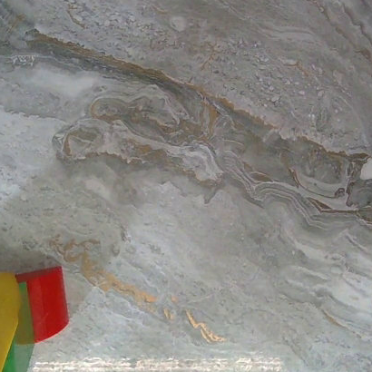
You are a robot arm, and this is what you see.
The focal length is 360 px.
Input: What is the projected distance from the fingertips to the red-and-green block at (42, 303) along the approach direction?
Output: Roughly 6.1 cm.
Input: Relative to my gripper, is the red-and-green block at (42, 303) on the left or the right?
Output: The red-and-green block at (42, 303)? left.
